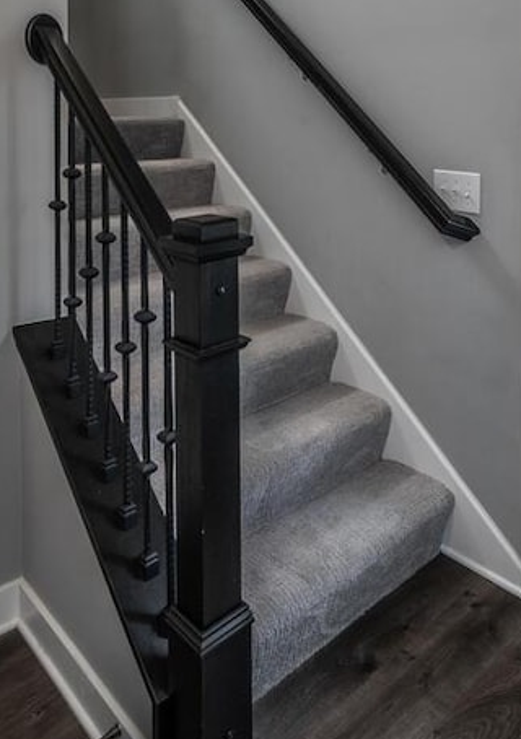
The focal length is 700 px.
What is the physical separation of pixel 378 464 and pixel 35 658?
1.07 meters

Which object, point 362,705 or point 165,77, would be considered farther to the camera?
point 165,77

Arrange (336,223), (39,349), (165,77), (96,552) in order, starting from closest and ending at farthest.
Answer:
(96,552), (39,349), (336,223), (165,77)

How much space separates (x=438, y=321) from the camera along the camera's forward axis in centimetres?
210

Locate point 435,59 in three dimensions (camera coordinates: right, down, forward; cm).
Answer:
(51, -90, 188)

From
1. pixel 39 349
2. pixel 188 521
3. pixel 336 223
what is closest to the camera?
pixel 188 521

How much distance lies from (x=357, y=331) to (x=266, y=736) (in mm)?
1141

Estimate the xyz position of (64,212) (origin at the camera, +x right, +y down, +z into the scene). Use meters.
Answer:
(-0.58, -0.47, 2.11)

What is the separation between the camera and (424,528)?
2134 millimetres

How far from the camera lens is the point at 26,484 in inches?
80.2

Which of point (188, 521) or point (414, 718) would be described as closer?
point (188, 521)

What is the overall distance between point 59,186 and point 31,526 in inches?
35.3

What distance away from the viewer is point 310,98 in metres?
2.29

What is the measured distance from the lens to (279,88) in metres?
2.40

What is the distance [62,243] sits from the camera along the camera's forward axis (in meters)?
2.11

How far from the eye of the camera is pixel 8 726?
1.82 m

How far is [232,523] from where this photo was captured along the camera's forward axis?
1376mm

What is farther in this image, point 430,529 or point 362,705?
point 430,529

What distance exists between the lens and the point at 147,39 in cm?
303

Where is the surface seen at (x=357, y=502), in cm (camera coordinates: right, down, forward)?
(29, 37, 215)

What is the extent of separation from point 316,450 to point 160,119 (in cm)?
153

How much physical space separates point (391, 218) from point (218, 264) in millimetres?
1085

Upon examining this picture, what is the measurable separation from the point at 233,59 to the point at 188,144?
1.45 ft
